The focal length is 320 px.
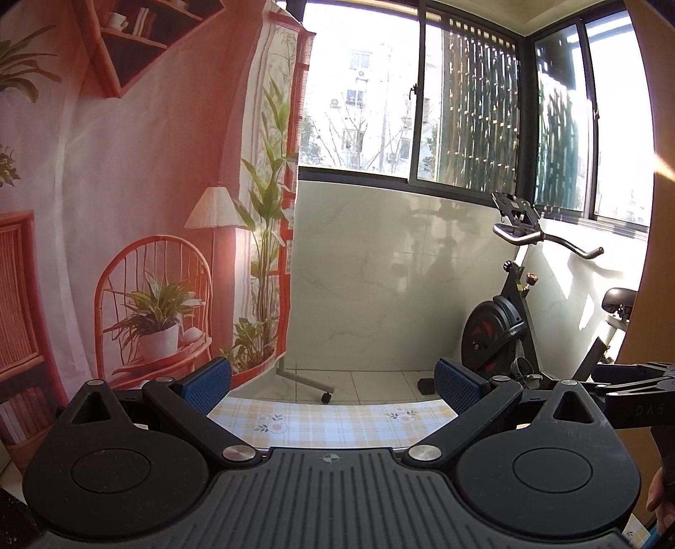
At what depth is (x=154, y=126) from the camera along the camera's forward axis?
604 millimetres

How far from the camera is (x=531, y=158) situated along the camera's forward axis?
1566 mm

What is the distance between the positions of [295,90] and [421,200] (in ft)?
2.712

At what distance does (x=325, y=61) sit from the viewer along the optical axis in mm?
1373

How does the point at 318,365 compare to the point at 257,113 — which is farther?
the point at 318,365

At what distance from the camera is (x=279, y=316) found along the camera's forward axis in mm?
1332

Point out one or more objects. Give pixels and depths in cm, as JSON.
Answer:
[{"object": "wheeled stand", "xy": [325, 397], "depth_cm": 143.0}, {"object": "yellow checked floral cloth", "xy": [329, 422], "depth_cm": 59.7}, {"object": "exercise bike", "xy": [519, 321], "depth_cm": 117.6}]

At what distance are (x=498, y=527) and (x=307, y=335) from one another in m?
1.598

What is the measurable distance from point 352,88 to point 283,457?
174.7 centimetres

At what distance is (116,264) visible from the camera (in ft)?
1.972

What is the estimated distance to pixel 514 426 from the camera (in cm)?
7.9

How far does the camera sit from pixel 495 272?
66.40 inches

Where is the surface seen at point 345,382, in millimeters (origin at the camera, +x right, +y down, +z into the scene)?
(74, 507, 1606)

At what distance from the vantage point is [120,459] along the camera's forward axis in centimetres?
4.9

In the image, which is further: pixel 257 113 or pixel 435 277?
pixel 435 277

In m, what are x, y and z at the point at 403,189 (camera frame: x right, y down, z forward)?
(0.367, -0.491, 1.532)

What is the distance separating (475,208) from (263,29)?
1371 mm
